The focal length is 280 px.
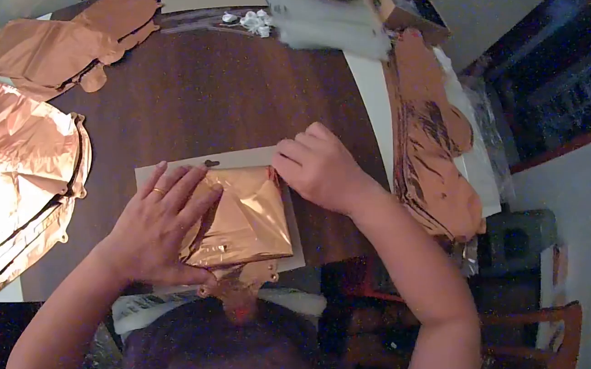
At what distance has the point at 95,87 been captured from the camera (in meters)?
0.328

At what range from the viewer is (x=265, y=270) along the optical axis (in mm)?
331

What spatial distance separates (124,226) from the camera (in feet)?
0.838

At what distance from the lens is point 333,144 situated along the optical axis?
32.3cm

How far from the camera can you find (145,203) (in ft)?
0.914

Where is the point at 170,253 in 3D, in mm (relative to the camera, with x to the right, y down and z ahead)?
(-133, 74, 272)

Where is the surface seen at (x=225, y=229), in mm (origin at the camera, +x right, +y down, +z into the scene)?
(-82, 54, 321)

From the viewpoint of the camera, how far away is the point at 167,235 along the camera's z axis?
27.1 cm

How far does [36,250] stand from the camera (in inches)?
9.50

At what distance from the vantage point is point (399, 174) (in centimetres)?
43.5

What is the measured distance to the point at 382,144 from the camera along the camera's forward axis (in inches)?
17.29
